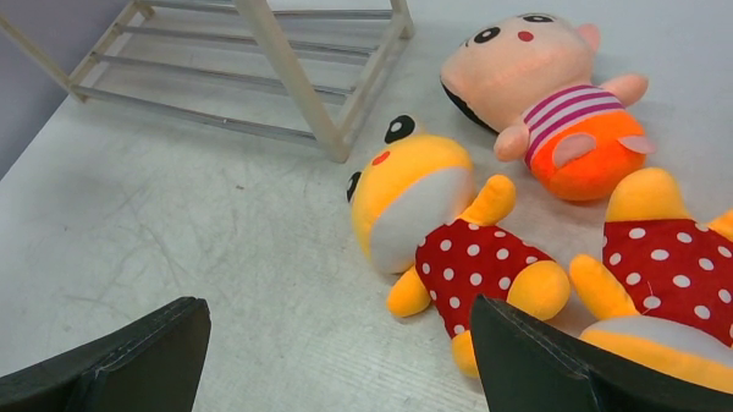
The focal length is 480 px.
Would a gripper starting at the left edge of the image have more or less risk of hitting the yellow-orange stuffed toy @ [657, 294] than one at the right edge?
A: more
B: less
B
From the camera's view, to which side is the yellow-orange stuffed toy displaced from the gripper, left or right?
A: right
B: left
A
